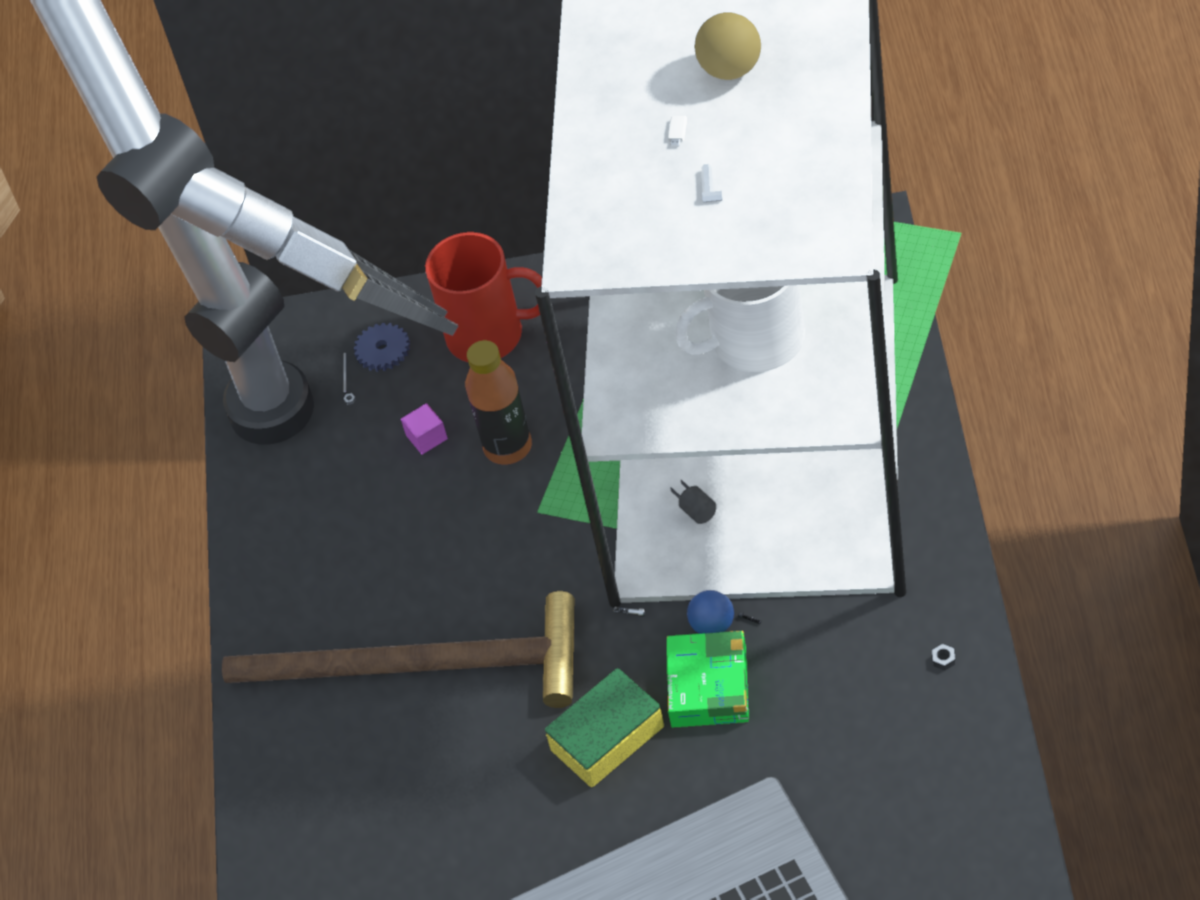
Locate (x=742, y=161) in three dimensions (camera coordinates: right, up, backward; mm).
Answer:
(117, 238, -2282)

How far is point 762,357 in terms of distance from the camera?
2.419 meters

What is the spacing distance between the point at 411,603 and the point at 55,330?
1.362 meters

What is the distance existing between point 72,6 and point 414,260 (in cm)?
111.4

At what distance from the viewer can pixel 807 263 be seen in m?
2.208

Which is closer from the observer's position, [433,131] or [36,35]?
[433,131]

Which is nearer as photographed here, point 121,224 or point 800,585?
point 800,585

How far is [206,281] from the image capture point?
2.592 m

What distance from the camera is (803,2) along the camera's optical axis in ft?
7.813

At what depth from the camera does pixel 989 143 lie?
3.794 meters

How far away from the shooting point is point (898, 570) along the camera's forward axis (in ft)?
8.262

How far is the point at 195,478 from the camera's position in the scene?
3.633 m

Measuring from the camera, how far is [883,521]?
259.6cm

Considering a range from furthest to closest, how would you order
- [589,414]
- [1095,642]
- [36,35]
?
[36,35] > [1095,642] > [589,414]

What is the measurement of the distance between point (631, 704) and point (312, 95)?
944 millimetres

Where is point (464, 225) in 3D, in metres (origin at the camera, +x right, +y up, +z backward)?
(-0.161, 0.267, -3.295)

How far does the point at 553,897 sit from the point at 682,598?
0.328 meters
